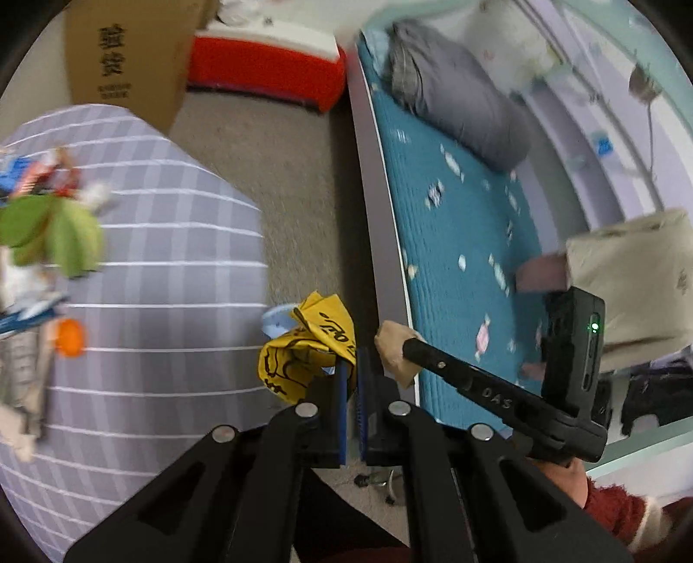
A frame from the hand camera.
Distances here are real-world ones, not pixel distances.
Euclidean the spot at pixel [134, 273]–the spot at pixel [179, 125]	116.7cm
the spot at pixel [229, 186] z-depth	22.0cm
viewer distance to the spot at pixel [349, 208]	119.1cm
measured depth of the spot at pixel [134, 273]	15.4cm
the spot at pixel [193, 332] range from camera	17.1cm
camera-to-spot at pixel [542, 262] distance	81.7cm
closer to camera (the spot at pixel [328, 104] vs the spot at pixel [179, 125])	the spot at pixel [179, 125]
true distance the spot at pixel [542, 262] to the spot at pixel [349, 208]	86.8cm
